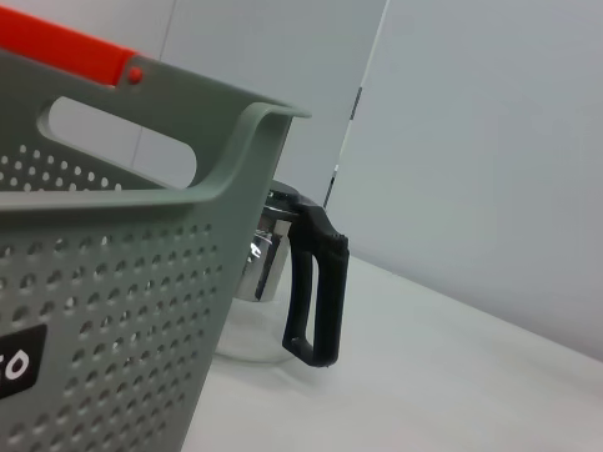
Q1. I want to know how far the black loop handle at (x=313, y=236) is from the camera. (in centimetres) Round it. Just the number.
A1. 52

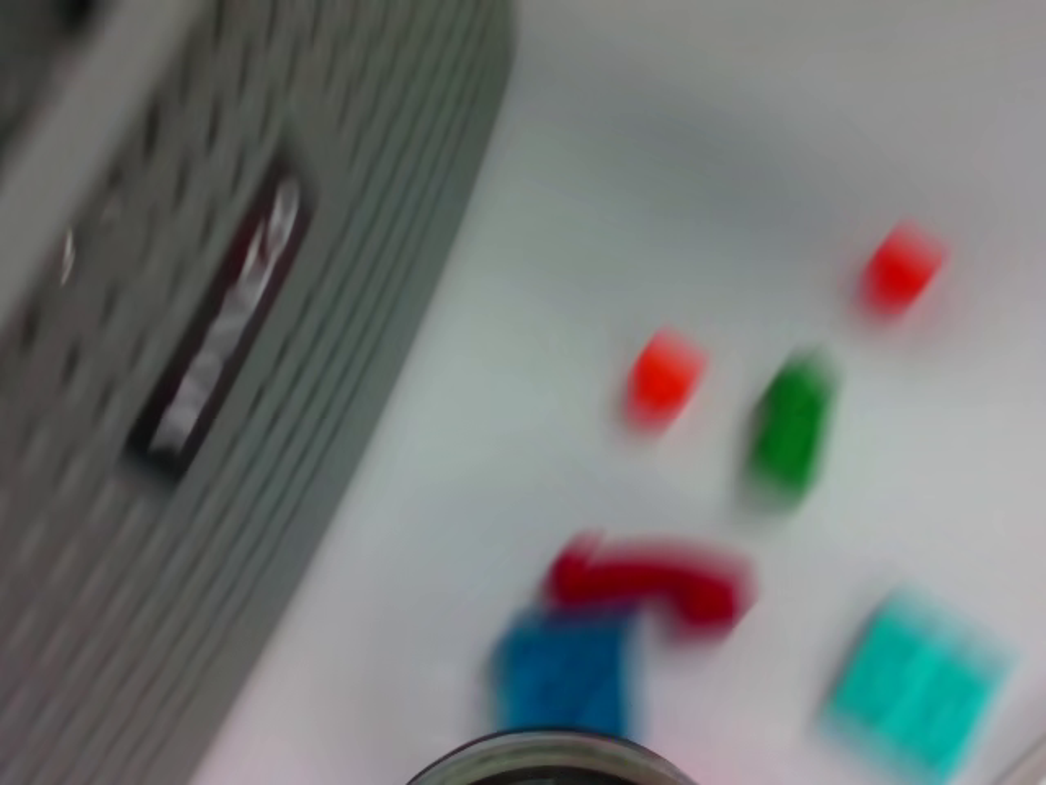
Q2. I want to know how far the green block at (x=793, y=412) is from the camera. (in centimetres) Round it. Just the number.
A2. 27

